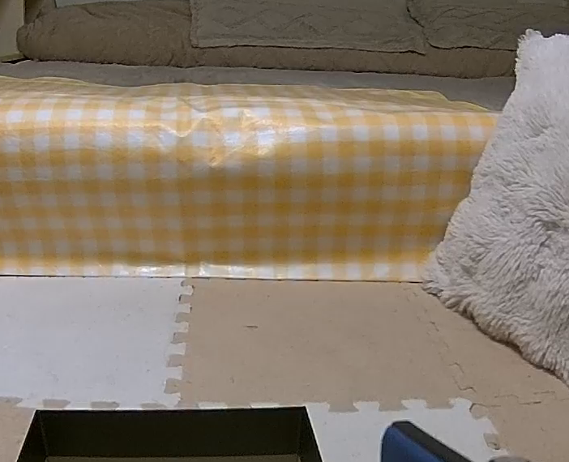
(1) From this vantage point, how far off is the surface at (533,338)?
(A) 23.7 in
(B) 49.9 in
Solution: (A)
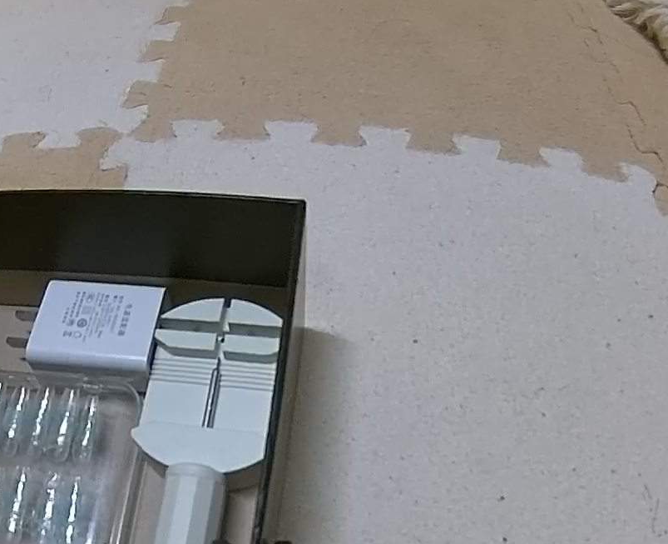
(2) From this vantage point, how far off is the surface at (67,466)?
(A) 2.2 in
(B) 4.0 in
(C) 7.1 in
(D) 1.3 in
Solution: (C)
